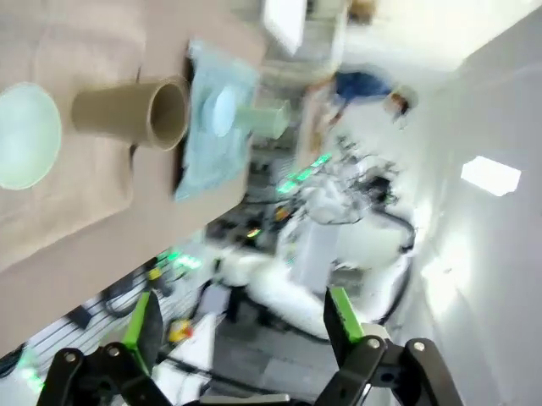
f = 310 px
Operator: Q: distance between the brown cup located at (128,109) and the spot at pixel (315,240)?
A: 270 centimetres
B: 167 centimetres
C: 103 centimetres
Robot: A: 270 centimetres
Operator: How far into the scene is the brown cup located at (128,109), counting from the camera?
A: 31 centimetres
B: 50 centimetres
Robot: A: 31 centimetres
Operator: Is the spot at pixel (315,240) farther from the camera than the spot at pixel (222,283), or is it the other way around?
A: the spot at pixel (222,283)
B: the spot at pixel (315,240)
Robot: B: the spot at pixel (315,240)
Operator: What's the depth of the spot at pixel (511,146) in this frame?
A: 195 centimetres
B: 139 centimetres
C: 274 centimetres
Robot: A: 195 centimetres
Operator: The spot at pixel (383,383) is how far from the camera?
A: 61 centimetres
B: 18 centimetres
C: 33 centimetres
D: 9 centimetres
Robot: D: 9 centimetres
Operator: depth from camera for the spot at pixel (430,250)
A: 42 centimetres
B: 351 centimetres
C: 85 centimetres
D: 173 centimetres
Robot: B: 351 centimetres
